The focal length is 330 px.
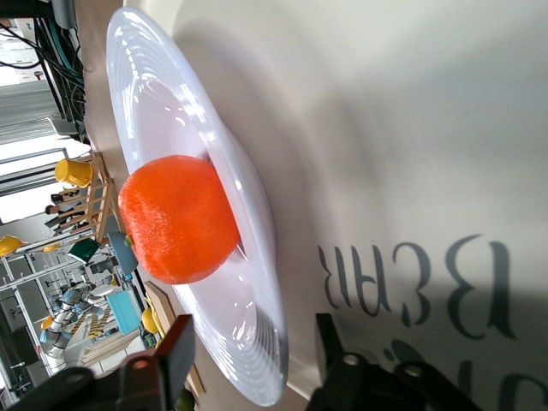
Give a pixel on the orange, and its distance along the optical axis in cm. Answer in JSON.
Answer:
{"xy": [175, 219], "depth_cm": 15.9}

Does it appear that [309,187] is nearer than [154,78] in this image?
Yes

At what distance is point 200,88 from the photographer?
0.106 m

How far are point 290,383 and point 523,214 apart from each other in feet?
0.686

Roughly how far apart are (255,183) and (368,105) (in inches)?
3.40

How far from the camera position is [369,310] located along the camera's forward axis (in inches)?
5.37

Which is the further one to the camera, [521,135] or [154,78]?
[154,78]

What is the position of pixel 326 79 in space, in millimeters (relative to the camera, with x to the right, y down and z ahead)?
(17, -44, 113)

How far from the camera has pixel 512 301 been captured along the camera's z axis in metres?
0.085

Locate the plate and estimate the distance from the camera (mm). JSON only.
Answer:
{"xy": [213, 128], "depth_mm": 107}

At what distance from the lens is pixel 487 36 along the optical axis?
70 mm

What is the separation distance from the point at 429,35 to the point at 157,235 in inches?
5.35

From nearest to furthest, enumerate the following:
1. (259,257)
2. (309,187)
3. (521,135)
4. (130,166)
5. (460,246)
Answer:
(521,135)
(460,246)
(259,257)
(309,187)
(130,166)

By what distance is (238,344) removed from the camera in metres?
0.208

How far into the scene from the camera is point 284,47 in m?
0.125

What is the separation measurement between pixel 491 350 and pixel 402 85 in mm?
80

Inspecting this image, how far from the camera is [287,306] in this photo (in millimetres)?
206

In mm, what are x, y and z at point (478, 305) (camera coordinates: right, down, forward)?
(57, 28, 93)

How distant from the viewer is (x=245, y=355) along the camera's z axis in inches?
7.64
